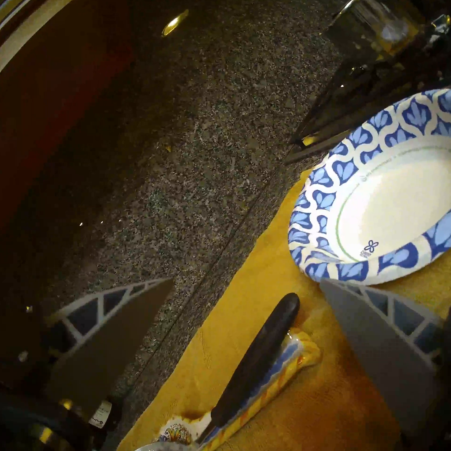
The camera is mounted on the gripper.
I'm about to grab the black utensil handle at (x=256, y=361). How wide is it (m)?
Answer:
0.020
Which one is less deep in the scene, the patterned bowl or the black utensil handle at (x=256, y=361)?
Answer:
black utensil handle
